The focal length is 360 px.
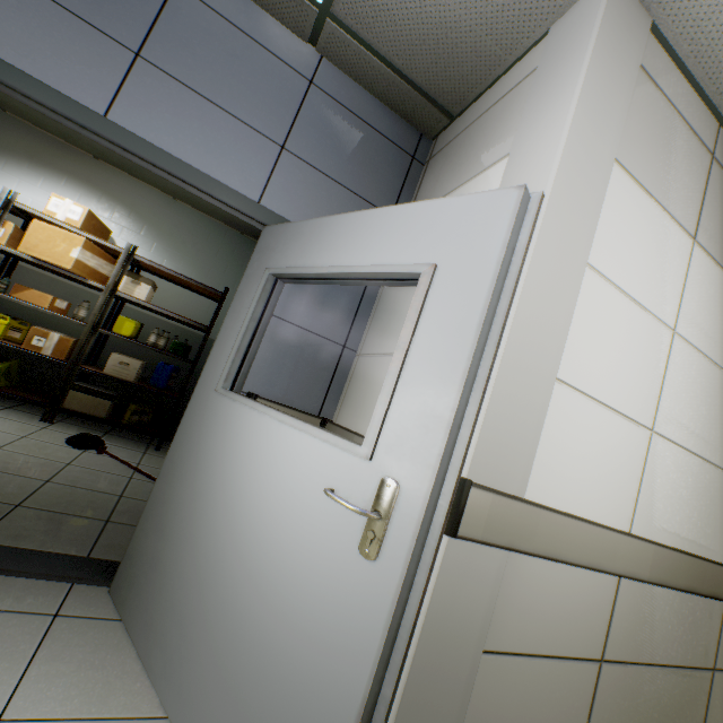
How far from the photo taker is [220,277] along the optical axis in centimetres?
555

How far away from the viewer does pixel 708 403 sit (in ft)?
6.16

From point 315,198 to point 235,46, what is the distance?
0.92 m

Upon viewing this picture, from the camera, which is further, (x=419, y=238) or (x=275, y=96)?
(x=275, y=96)

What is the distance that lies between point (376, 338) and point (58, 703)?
1968 millimetres

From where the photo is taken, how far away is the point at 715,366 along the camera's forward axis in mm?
1906

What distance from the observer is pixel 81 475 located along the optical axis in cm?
304

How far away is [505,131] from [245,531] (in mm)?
2161

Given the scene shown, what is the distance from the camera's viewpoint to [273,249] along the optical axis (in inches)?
74.9

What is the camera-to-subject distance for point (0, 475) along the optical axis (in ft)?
8.40

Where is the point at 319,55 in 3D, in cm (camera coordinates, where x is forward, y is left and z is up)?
(230, 27, 194)

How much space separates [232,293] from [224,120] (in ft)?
12.4

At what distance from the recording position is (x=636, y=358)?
161 cm

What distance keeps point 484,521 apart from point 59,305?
5.17 meters

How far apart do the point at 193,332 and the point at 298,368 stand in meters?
3.83

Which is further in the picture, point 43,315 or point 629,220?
point 43,315

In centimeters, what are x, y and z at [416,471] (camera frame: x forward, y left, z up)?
(101, -15, -31)

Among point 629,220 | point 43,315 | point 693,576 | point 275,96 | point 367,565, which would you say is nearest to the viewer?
point 367,565

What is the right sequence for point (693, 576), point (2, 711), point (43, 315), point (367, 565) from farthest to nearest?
1. point (43, 315)
2. point (693, 576)
3. point (2, 711)
4. point (367, 565)

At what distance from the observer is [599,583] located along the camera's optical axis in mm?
1506

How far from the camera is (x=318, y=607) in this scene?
105 cm

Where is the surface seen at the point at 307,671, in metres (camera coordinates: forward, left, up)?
(1.00, 0.15, -0.86)

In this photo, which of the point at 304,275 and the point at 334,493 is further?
the point at 304,275
